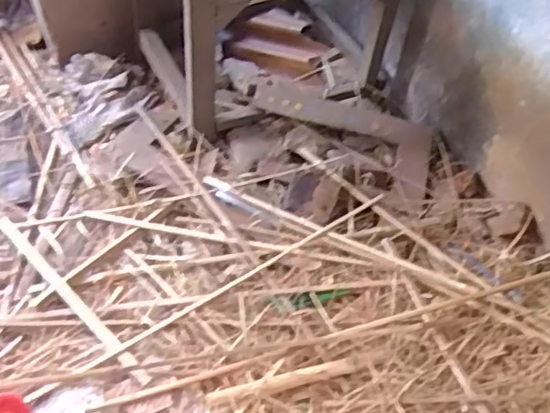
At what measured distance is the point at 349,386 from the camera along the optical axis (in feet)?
3.097

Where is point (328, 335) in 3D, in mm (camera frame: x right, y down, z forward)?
(86, 199, 985)

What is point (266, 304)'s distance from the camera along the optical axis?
102.7cm

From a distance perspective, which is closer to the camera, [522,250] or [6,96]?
[522,250]

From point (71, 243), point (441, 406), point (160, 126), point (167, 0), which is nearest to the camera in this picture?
point (441, 406)

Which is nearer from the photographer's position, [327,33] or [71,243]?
[71,243]

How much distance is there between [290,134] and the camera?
48.96 inches

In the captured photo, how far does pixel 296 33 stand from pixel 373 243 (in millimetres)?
645

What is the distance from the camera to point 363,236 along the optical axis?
112.3 centimetres

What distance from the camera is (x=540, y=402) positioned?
0.930m

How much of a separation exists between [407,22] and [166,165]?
580 millimetres

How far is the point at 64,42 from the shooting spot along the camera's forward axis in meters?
1.620

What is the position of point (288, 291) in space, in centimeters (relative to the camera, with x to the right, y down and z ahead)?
(2.5, 13.8, 104.2)

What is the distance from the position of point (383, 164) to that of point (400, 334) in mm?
371

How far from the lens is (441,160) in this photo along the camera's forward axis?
4.110 feet

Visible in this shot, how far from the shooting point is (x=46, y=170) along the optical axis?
119.9 centimetres

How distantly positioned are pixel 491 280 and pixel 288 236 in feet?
1.193

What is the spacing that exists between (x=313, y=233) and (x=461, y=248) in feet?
0.912

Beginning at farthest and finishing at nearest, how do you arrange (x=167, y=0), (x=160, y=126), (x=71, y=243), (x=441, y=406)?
(x=167, y=0) → (x=160, y=126) → (x=71, y=243) → (x=441, y=406)

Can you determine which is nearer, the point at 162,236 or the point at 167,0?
the point at 162,236

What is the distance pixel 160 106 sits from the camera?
4.231 ft

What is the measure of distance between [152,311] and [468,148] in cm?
68.8

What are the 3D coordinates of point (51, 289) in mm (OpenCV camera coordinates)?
(-354, 128, 1020)
